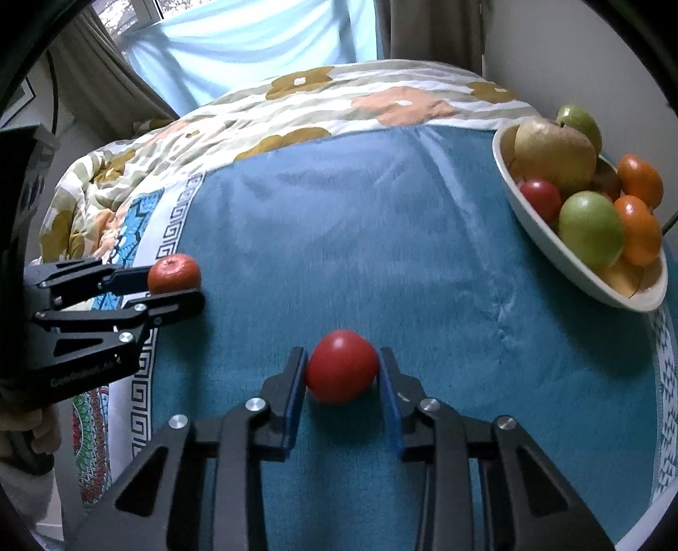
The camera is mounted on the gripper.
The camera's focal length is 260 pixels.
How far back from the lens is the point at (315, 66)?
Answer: Approximately 0.977 m.
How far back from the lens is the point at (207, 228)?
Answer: Approximately 0.197 m.
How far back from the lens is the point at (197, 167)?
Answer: Approximately 0.606 m.
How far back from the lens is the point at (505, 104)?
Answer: Approximately 0.526 m.
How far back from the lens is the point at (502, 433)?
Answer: Approximately 0.057 m.
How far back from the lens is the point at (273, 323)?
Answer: Approximately 0.149 m.
